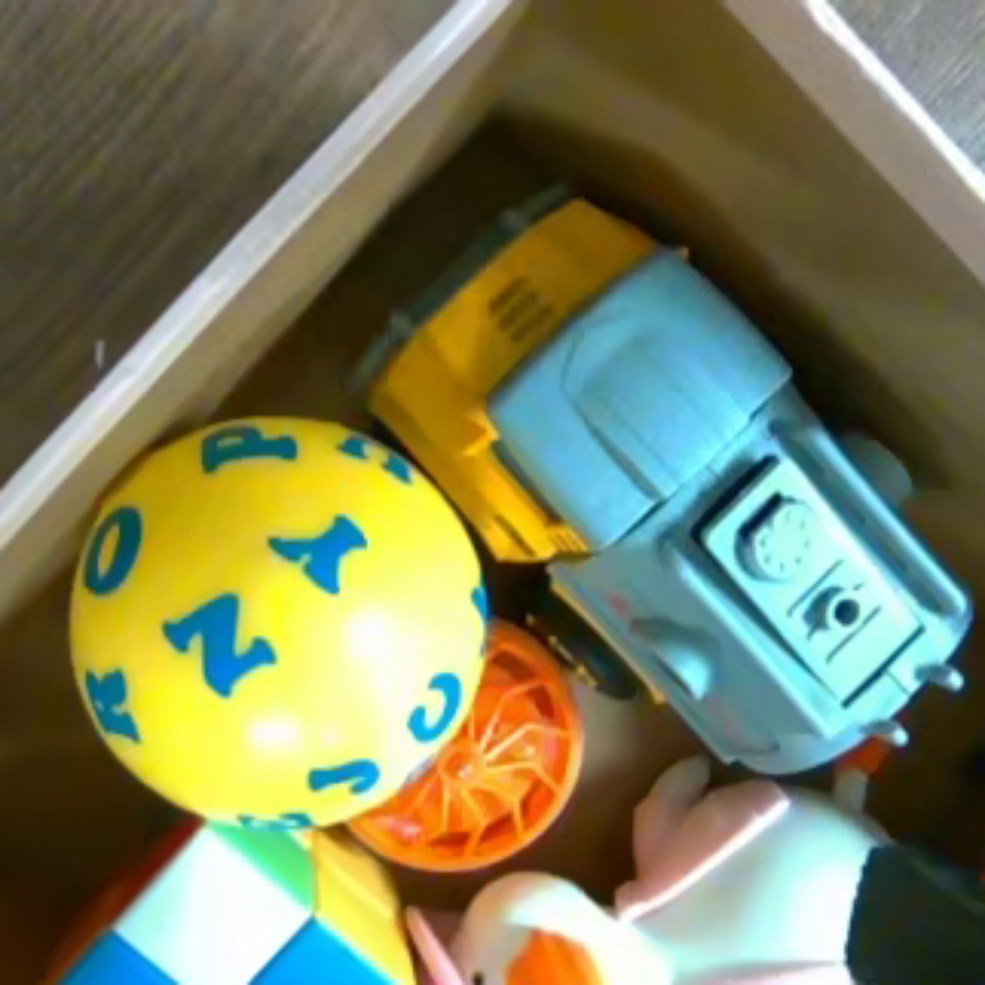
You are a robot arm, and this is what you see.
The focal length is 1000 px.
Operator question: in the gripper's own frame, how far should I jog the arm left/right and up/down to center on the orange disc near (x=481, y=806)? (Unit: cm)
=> 1.8cm right, 5.7cm down
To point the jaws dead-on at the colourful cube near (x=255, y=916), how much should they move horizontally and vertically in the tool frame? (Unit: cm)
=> 2.2cm left, 5.6cm down
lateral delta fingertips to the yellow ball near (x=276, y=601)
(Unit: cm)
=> 1.4cm left
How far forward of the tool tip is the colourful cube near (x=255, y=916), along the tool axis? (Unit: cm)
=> 5.3cm
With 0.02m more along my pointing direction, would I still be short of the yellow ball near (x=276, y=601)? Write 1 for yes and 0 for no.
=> 1
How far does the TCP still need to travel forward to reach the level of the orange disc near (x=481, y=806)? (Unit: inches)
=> 3.2in
